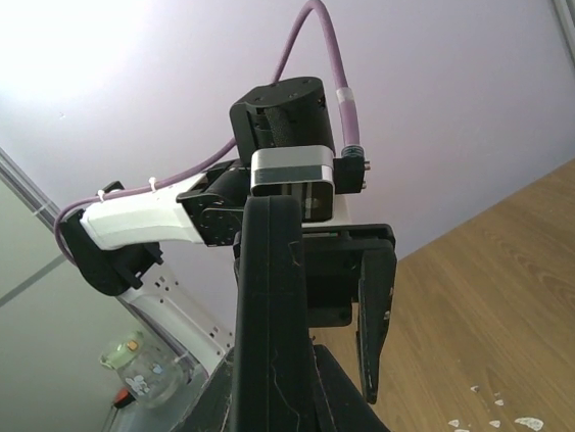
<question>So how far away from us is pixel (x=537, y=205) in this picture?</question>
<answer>719mm.</answer>
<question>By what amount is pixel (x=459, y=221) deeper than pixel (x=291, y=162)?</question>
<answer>663mm.</answer>
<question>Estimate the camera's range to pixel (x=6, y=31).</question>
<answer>700mm.</answer>
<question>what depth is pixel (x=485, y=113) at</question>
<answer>790mm.</answer>
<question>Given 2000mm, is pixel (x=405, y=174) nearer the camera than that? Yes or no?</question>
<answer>Yes.</answer>
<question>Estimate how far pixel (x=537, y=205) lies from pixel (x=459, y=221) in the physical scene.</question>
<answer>167mm.</answer>
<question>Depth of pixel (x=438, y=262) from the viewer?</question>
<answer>746mm.</answer>
